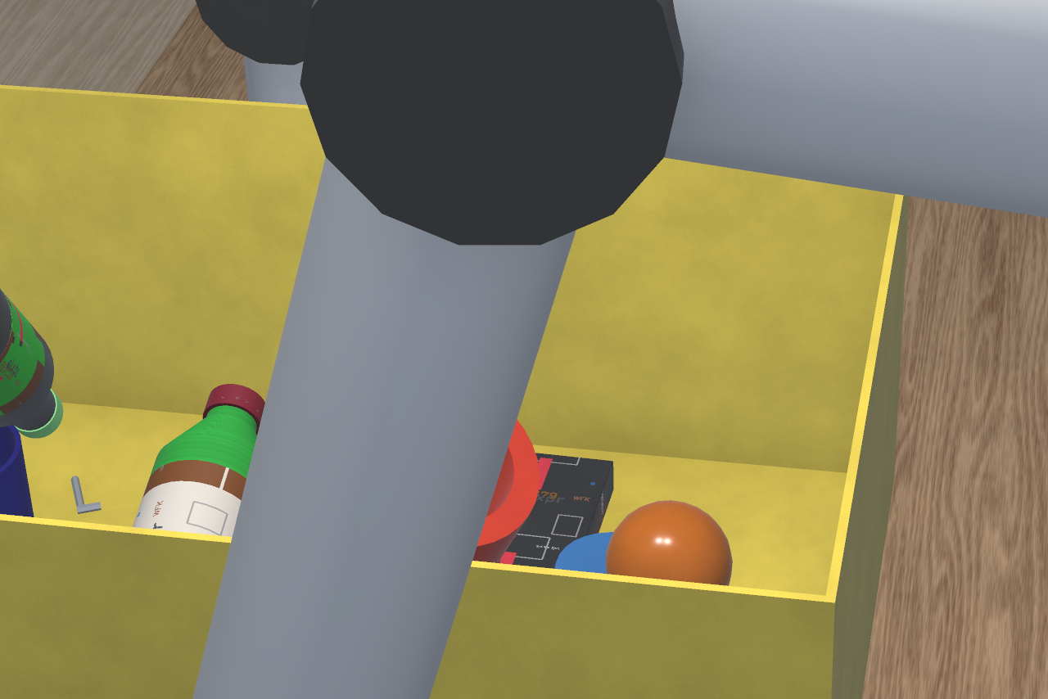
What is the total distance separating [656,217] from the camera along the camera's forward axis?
4.770 feet

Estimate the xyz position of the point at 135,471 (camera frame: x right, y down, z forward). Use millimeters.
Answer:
(-231, 72, 1548)

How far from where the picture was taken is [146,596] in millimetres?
1150

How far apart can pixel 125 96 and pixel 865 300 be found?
0.434 metres

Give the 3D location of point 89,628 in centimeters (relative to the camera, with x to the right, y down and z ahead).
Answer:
(-19.5, 12.5, 116.7)

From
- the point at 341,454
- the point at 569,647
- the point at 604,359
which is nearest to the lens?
the point at 341,454

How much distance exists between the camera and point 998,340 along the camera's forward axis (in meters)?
1.645

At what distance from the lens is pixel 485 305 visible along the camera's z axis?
2.675ft

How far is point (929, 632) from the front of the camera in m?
1.404

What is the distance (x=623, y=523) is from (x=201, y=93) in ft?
2.393

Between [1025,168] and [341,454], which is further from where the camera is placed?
[341,454]

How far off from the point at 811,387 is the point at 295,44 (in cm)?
45.2

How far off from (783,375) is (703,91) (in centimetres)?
74.3

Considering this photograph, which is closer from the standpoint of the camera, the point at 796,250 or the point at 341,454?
the point at 341,454

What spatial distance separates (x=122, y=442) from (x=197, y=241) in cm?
13.9

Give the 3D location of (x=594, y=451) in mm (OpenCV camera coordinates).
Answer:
(42, 61, 1549)

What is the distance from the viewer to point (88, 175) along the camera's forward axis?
1.517m

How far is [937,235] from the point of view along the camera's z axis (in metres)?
1.756

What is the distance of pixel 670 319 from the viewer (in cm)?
148.9

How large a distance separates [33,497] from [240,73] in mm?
559

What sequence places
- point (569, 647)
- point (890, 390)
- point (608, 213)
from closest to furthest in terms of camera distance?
1. point (608, 213)
2. point (569, 647)
3. point (890, 390)

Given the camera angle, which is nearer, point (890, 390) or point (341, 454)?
point (341, 454)

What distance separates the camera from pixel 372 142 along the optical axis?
0.762 metres
